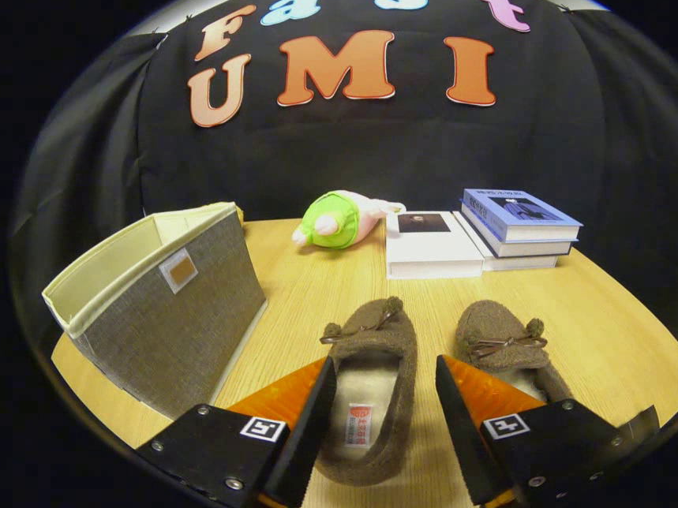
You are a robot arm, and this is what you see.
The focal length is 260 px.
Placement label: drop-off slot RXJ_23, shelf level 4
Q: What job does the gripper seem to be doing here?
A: Picking up or arranging shoes
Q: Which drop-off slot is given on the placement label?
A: The drop-off slot is RXJ_23.
Q: Note to self: check how much farther point column 299, row 321 is from the camera than point column 470, row 375.
A: About 24 cm.
Q: What's the distance from my viewpoint to point column 302, row 97?
A: Estimated at 66 cm.
Q: How far off is the grey fabric storage box seen at column 170, row 306 from whoever took this picture?
A: That's 19 cm.
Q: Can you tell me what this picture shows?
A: A gripper with black and orange fingers reaches over a wooden table holding a pair of brown shoes, a grey fabric box, some books and a pink and green plush toy, with colourful letters on a black backdrop behind.
Q: Of the white book seen at column 430, row 247 and the blue cover seen at column 517, row 218, which has the smaller depth?
A: The blue cover sits closer.
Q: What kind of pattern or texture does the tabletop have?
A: Light wood grain
